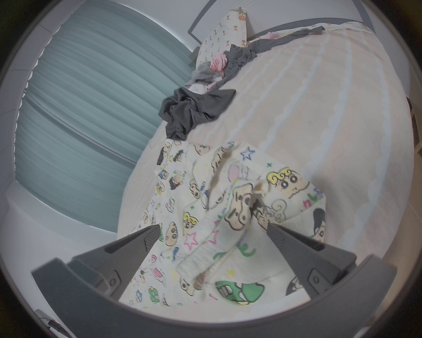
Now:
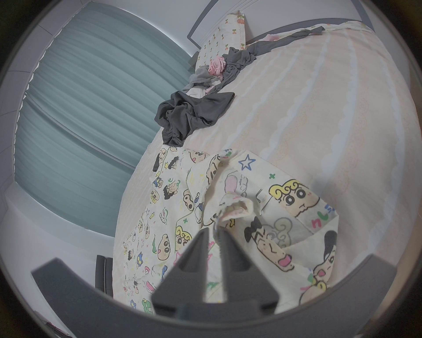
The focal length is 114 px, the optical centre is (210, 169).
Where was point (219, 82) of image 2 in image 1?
[220, 78]
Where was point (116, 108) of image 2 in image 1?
[116, 104]
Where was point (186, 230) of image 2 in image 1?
[193, 215]
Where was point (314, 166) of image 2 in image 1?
[305, 157]
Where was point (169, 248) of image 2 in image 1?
[176, 234]
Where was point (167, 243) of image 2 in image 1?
[174, 230]
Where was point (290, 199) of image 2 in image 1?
[284, 184]
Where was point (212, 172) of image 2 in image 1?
[217, 162]
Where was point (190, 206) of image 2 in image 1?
[196, 194]
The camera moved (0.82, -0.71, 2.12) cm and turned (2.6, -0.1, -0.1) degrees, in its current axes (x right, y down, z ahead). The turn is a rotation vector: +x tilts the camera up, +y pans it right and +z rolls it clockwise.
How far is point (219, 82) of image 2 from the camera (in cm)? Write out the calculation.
In image 1: (220, 78)
Lens distortion: too large to triangulate
Depth ≈ 41.2 cm
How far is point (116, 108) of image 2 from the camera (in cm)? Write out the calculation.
In image 1: (116, 104)
Lens distortion: too large to triangulate
Depth ≈ 100.7 cm
